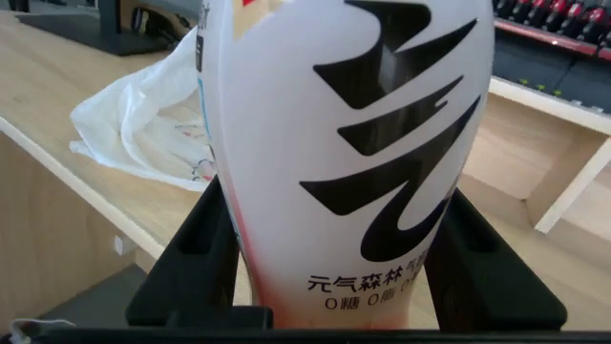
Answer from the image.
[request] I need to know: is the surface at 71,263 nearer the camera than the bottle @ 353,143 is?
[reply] no
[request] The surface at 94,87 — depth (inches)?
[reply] approximately 18.8 in
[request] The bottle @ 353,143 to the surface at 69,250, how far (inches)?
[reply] approximately 49.4 in
